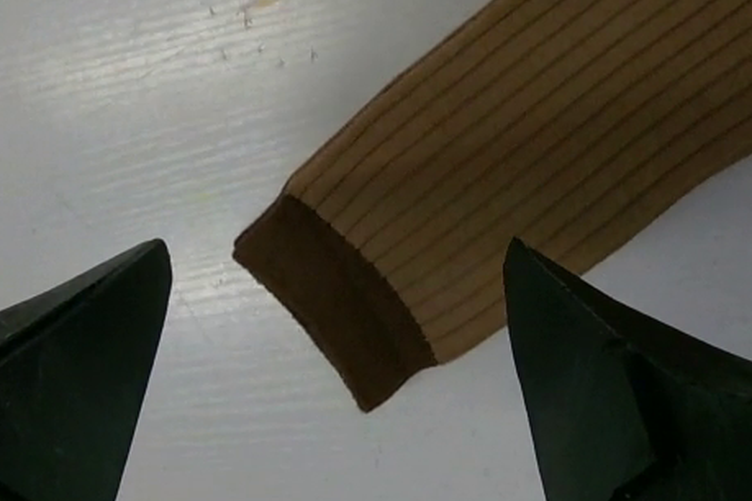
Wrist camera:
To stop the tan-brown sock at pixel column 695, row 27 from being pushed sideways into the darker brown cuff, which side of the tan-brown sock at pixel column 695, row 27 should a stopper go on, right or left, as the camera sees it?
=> Left
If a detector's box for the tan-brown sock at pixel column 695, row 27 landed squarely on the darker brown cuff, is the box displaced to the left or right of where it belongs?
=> Left
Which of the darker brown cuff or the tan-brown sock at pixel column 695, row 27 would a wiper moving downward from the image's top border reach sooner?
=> The tan-brown sock
